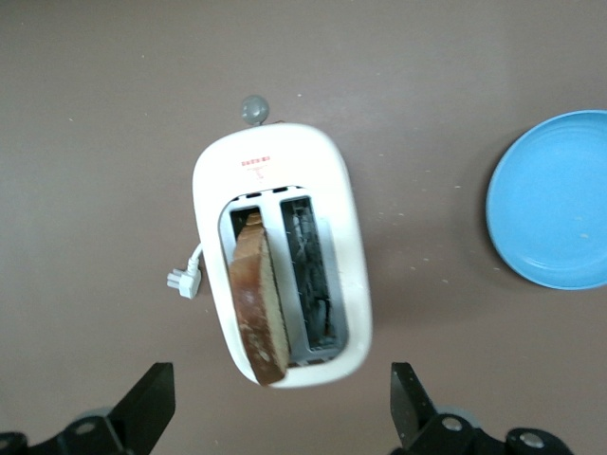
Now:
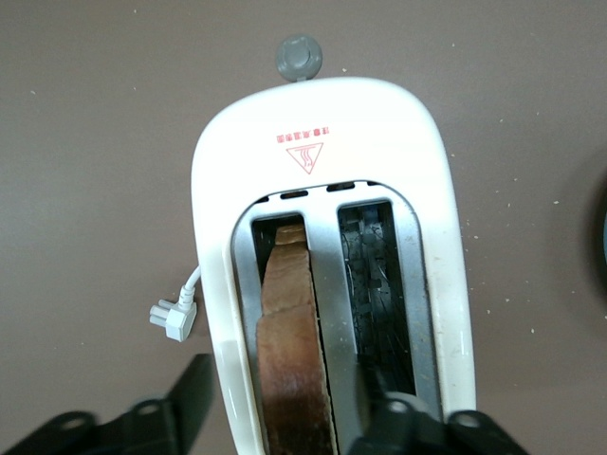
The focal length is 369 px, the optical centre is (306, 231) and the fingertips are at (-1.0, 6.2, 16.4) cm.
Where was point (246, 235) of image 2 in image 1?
[227, 220]
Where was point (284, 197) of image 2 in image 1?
[248, 197]
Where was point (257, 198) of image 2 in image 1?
[232, 198]
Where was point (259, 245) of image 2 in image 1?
[237, 226]
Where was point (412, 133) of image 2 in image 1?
[319, 156]
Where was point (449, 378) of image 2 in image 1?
[349, 299]
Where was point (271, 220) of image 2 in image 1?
[242, 210]
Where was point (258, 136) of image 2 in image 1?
[230, 161]
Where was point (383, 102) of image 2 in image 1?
[302, 139]
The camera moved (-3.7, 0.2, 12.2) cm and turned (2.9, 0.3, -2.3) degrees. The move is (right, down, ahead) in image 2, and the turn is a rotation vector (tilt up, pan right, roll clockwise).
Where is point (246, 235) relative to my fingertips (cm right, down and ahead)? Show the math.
In image 1: (227, 220)
Lens distortion: small
Corrected for the turn = (227, 220) rotated by (-2.9, -0.3, 2.3) degrees = (225, 235)
Disparity in x = 225 - 246 = -21 px
Pixels from centre = 225 - 306 = -81 px
Depth = (focal length * move right - pixels from centre * move ahead) / disparity = (369 * (-3.7) - (-81) * 12.2) / (-21) = (-1365.3 - (-988.2)) / (-21) = -377.1 / (-21) = 18.0 cm
Right of the camera = (x - centre x) * depth / focal length = (246 - 306) * 18.0 / 369 = -2.9 cm
Down from the camera = (y - centre y) * depth / focal length = (235 - 231) * 18.0 / 369 = 0.2 cm
Offset = (right, down, depth) - fingertips = (-2.9, 0.2, 18.0) - (-1.0, 6.2, 16.4) = (-1.9, -6.0, 1.6) cm
Between the fingers? no
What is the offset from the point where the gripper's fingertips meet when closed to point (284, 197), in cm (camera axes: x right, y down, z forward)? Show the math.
In image 1: (248, 197)
Lens distortion: small
Corrected for the turn = (248, 197) rotated by (-2.9, -0.3, 2.3) degrees = (247, 213)
Disparity in x = 247 - 284 = -37 px
Pixels from centre = 247 - 306 = -59 px
Depth = (focal length * move right - pixels from centre * move ahead) / disparity = (369 * (-3.7) - (-59) * 12.2) / (-37) = (-1365.3 - (-719.8)) / (-37) = -645.5 / (-37) = 17.4 cm
Right of the camera = (x - centre x) * depth / focal length = (284 - 306) * 17.4 / 369 = -1.0 cm
Down from the camera = (y - centre y) * depth / focal length = (197 - 231) * 17.4 / 369 = -1.6 cm
Offset = (right, down, depth) - fingertips = (-1.0, -1.6, 17.4) - (-1.0, 6.2, 16.4) = (0.0, -7.8, 1.0) cm
Between the fingers? no
